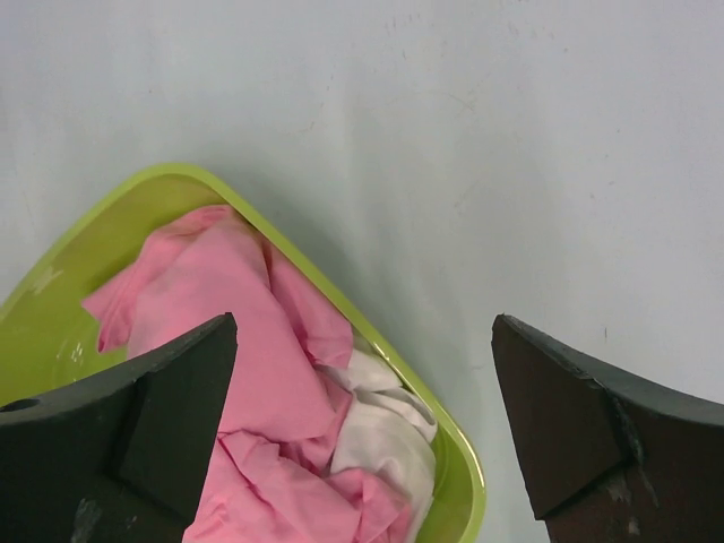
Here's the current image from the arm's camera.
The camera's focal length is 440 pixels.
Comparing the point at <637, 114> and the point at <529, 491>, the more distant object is the point at <637, 114>.
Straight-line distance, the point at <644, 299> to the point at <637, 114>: 14.7 centimetres.
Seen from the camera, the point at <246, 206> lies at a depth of 30.9 centimetres.
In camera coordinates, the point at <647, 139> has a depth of 34.8 centimetres.
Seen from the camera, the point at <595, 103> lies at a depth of 35.5 centimetres.
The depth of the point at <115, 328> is 36.5 centimetres.
